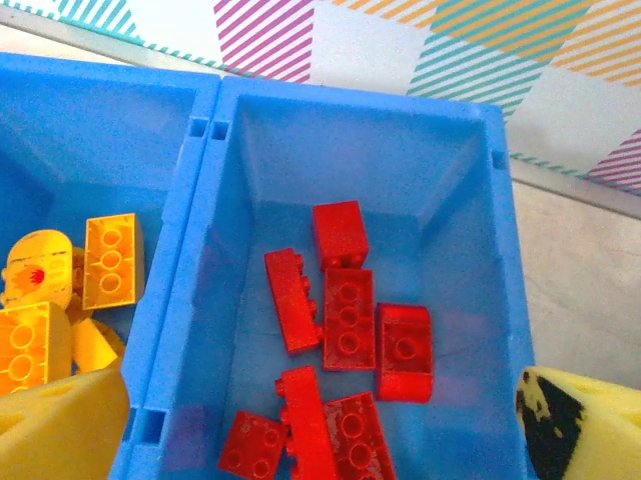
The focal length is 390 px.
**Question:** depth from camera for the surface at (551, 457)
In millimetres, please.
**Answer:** about 81mm

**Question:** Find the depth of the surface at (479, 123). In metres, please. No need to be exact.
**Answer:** about 0.21m

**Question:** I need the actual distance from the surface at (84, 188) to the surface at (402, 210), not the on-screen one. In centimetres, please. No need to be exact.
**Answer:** about 24cm

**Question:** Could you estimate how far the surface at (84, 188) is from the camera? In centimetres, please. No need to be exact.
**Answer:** about 29cm

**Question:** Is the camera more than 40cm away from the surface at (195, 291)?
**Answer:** no

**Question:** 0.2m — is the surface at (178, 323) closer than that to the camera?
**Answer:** yes

